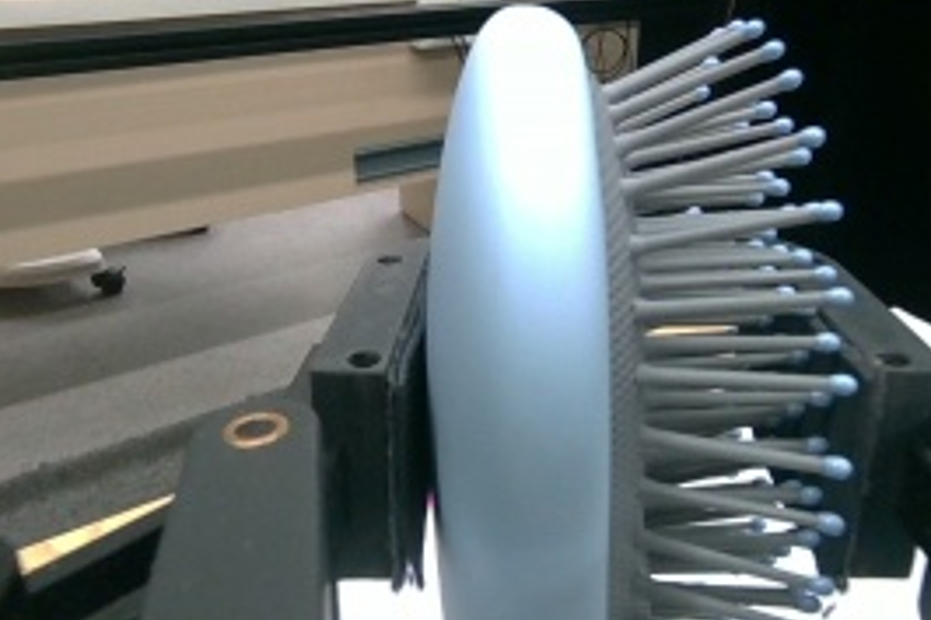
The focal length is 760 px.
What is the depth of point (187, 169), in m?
1.252
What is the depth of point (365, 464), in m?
0.078
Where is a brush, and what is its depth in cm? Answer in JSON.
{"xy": [621, 572], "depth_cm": 7.3}
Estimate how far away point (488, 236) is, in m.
0.074
